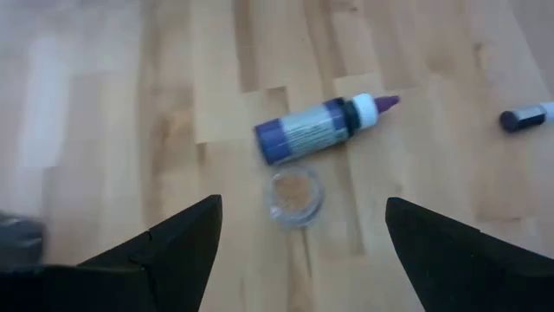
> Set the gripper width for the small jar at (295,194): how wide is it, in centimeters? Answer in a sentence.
The width across the small jar at (295,194) works out to 3.6 cm.
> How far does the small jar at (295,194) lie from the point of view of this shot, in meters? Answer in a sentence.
The estimated depth of the small jar at (295,194) from the camera is 0.176 m.
